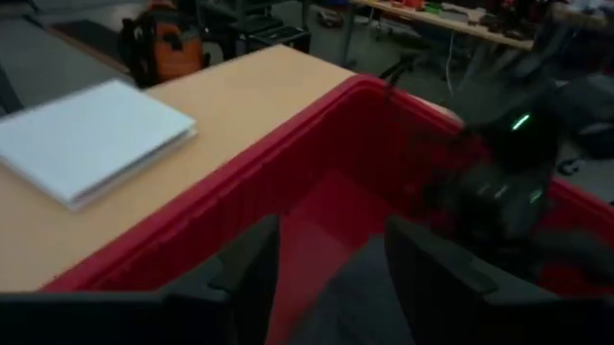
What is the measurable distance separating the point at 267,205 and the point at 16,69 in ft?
11.36

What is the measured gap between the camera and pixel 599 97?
0.898ft

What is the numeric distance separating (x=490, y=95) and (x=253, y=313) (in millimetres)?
272

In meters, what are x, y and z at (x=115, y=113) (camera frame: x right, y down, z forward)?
(-0.409, -0.126, 0.671)

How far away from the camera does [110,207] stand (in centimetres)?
53.3

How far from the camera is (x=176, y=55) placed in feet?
8.04

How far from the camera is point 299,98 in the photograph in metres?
0.90

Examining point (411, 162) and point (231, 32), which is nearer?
point (411, 162)

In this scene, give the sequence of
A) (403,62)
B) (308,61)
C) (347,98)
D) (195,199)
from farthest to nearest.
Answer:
1. (403,62)
2. (308,61)
3. (347,98)
4. (195,199)

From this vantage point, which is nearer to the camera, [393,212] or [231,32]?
[393,212]

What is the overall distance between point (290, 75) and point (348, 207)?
585 millimetres

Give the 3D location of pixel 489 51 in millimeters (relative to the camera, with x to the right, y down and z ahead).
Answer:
(1445, -959, 2477)

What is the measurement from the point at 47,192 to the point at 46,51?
11.390 feet

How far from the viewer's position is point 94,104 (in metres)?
0.69

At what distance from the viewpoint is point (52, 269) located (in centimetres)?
44.2

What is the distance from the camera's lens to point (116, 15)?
3.97 metres

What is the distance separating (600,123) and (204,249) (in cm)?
37.6

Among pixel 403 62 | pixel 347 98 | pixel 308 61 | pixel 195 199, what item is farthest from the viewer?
pixel 403 62

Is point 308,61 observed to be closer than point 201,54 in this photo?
Yes

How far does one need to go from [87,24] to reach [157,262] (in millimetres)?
4495

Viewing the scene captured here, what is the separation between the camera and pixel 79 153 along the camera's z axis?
1.853ft

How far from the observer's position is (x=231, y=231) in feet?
1.18

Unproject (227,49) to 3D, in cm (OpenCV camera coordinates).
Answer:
(-66.0, -102.4, 262.5)
